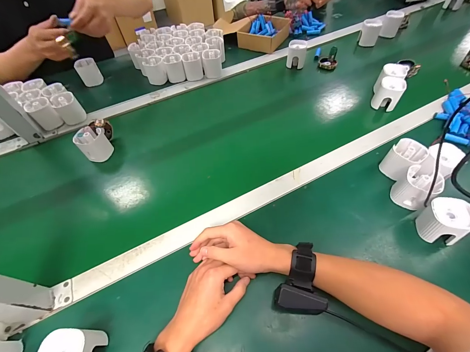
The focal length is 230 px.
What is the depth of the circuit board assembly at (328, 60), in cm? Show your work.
Edge pixels: (333, 46), (333, 70)
Actual size ≈ 7.7 cm
Size in the image = 70 − 46 = 24 px
Depth = focal length × actual size / size in the image = 230 × 7.7 / 24 = 73.8 cm
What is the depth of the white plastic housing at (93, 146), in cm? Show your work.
Edge pixels: (81, 128), (108, 158)
Actual size ≈ 9.6 cm
Size in the image = √((108 − 81)² + (158 − 128)²) = 40 px
Depth = focal length × actual size / size in the image = 230 × 9.6 / 40 = 55.2 cm
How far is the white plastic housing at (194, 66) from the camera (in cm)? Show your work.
Edge pixels: (189, 51), (196, 81)
Actual size ≈ 9.4 cm
Size in the image = √((196 − 189)² + (81 − 51)²) = 31 px
Depth = focal length × actual size / size in the image = 230 × 9.4 / 31 = 69.7 cm
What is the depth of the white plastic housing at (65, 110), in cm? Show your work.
Edge pixels: (57, 93), (79, 123)
Actual size ≈ 10.0 cm
Size in the image = √((79 − 57)² + (123 − 93)²) = 37 px
Depth = focal length × actual size / size in the image = 230 × 10.0 / 37 = 62.2 cm
